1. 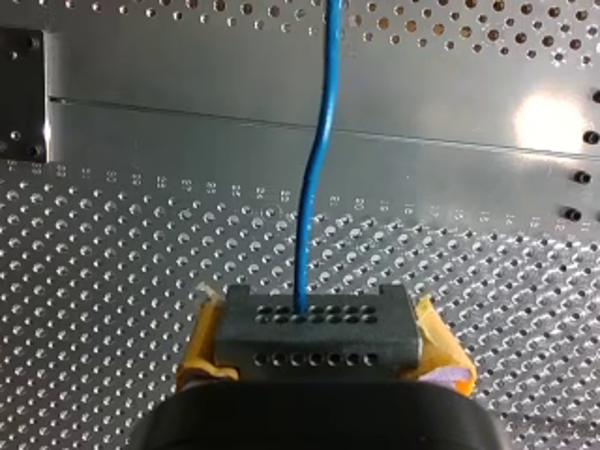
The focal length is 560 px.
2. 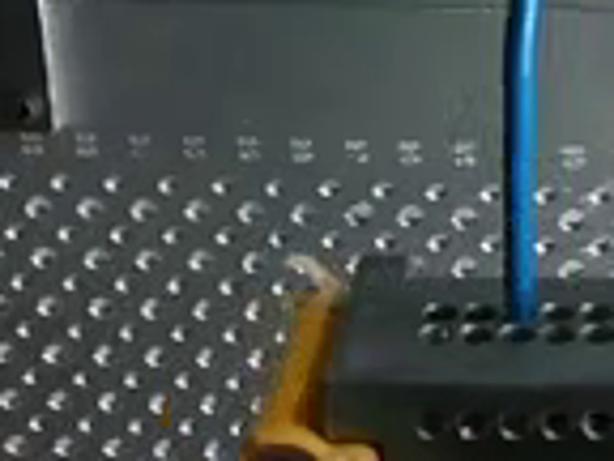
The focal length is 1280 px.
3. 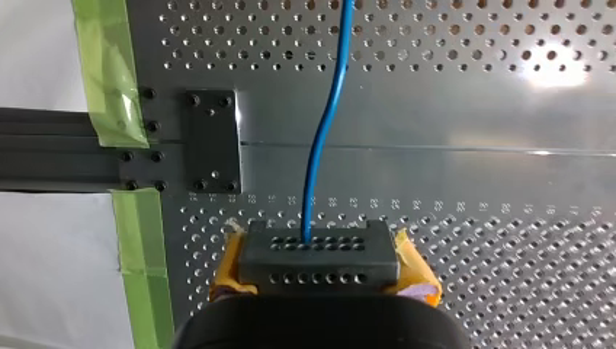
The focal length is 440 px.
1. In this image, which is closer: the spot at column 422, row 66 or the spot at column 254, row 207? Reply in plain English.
For the spot at column 422, row 66 versus the spot at column 254, row 207, closer to the camera is the spot at column 422, row 66.
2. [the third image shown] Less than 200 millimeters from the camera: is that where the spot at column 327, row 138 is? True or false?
false
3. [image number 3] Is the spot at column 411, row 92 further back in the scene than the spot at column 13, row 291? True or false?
false
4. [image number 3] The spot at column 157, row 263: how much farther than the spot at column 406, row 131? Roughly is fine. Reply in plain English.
Depth-wise, the spot at column 157, row 263 exceeds the spot at column 406, row 131 by 71 millimeters.
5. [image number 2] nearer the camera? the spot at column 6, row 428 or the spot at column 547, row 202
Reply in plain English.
Of the spot at column 6, row 428 and the spot at column 547, row 202, the camera is closer to the spot at column 547, row 202.
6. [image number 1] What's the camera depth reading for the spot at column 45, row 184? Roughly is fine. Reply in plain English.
The spot at column 45, row 184 is at a depth of 461 millimeters.
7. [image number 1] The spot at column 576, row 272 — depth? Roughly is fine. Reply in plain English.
The spot at column 576, row 272 lies at roughly 458 millimeters from the camera.
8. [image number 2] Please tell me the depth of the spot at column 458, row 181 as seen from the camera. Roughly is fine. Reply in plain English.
The spot at column 458, row 181 sits 468 millimeters from the camera.
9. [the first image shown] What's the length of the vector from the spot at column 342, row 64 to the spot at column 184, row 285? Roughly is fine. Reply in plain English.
The distance of the spot at column 342, row 64 from the spot at column 184, row 285 is about 222 millimeters.
